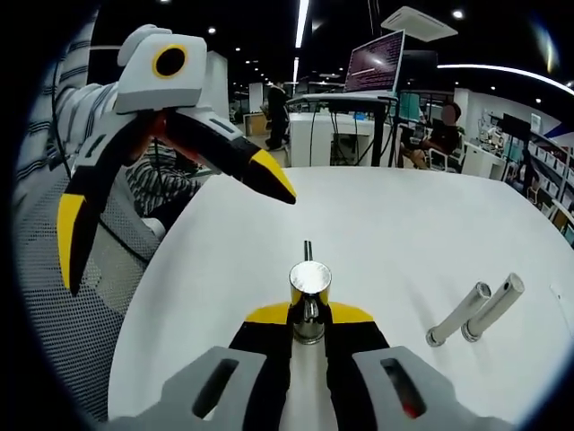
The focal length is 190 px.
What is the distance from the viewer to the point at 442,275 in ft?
0.488

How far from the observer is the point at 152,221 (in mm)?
529

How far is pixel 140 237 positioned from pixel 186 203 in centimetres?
55.0

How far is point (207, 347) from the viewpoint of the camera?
102mm

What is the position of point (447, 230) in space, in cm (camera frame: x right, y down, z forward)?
(21.0, 1.5, 21.0)

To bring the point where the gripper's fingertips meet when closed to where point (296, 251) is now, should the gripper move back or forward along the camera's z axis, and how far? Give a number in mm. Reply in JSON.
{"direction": "forward", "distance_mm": 64}

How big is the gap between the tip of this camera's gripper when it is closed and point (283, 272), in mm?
47

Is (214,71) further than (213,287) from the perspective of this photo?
Yes

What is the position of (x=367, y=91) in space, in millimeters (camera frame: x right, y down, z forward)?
(215, -411, 479)

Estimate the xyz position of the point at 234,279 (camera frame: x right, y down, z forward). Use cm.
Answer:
(-5.9, 5.4, 15.8)

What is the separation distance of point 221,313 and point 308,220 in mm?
149

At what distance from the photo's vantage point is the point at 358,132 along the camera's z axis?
67.48 inches

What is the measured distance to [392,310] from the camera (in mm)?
127

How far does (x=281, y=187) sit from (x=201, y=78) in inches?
4.56

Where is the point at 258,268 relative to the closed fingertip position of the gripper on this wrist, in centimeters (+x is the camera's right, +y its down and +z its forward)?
(-4.2, -1.6, 4.4)

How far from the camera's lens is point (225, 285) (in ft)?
0.500

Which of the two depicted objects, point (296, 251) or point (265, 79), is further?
point (265, 79)

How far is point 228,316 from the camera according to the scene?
0.415 feet

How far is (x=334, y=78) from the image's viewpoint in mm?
4258

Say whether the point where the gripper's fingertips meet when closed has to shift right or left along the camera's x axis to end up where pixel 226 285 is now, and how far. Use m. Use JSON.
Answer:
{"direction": "left", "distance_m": 0.069}

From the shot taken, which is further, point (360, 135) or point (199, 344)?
point (360, 135)

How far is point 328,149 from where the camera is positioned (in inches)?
70.45

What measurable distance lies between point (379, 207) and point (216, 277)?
22.8 centimetres

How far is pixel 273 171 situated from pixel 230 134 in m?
0.049

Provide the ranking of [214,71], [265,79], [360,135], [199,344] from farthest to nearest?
1. [265,79]
2. [214,71]
3. [360,135]
4. [199,344]

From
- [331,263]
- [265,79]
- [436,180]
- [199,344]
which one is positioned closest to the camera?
[199,344]

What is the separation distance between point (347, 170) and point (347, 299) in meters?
0.312
